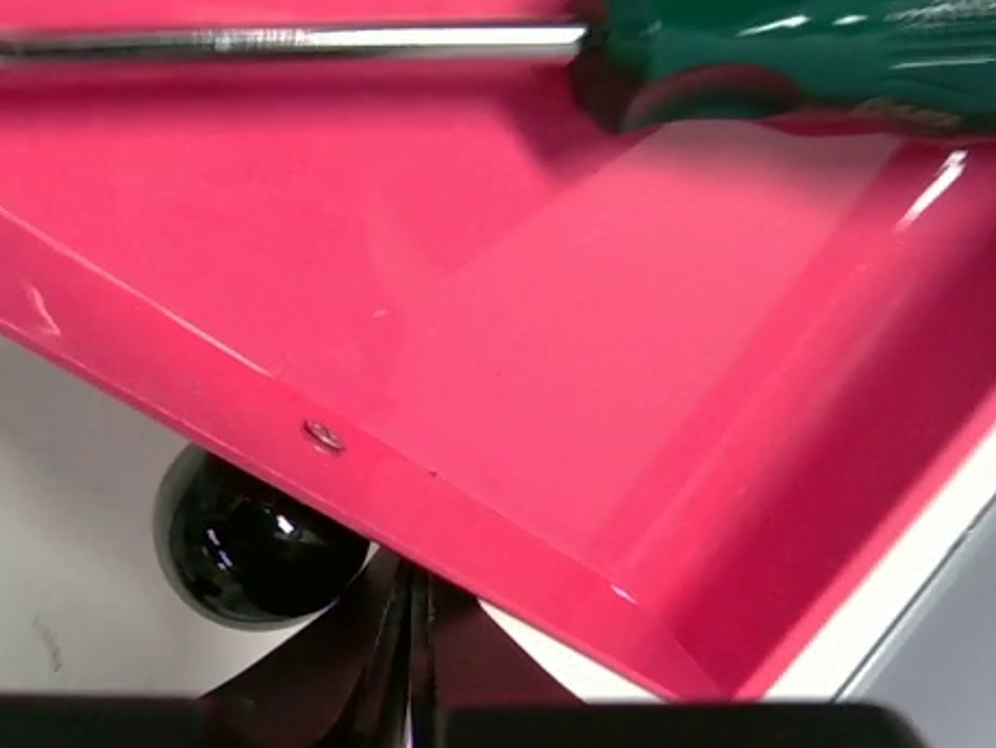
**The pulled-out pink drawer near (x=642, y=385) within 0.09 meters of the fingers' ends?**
Yes.

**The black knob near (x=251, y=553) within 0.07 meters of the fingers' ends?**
Yes.

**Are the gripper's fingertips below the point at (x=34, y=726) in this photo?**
No.

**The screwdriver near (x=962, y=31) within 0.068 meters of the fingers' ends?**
No.

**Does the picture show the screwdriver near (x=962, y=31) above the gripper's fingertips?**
Yes.

